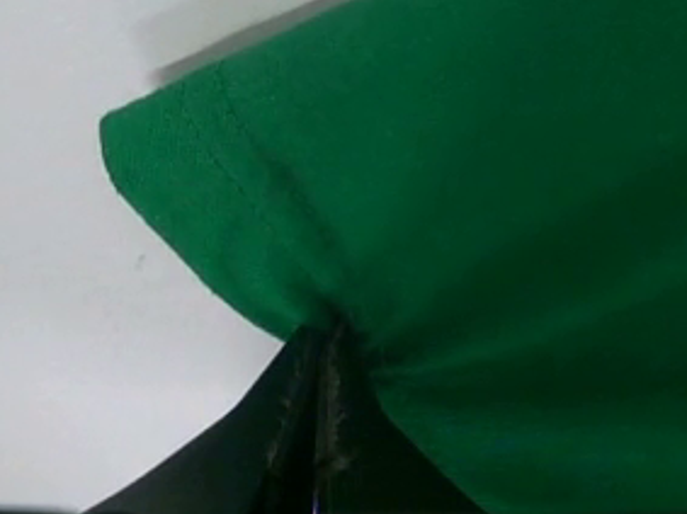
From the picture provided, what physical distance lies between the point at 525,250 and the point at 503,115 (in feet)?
0.062

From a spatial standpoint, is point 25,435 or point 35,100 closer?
point 35,100

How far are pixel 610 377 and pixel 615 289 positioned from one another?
14 mm

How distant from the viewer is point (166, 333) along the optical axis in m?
0.167

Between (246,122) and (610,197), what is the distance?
4.8cm

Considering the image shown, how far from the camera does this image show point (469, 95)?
0.114 m

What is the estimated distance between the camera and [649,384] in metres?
0.128

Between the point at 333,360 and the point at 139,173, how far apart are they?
41 mm

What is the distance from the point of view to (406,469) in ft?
0.296

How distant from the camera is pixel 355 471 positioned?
3.49 inches

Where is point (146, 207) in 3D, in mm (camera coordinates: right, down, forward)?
(-30, -8, 144)

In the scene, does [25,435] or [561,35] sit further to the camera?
[25,435]

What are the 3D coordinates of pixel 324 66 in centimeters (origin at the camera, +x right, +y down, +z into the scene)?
(-0.2, -2.4, 12.0)

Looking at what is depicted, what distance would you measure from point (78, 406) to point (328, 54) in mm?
100

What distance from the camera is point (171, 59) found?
133 millimetres

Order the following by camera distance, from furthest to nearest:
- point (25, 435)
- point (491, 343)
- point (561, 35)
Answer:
point (25, 435) → point (491, 343) → point (561, 35)

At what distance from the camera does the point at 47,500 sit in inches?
8.32

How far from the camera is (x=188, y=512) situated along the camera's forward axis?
7.8cm

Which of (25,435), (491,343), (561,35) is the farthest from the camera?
(25,435)

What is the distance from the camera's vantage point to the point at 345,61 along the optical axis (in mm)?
118

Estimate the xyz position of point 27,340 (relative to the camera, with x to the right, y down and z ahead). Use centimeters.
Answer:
(-5.9, 1.6, 18.0)

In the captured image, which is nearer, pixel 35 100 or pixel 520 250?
pixel 520 250

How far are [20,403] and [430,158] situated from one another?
113 millimetres
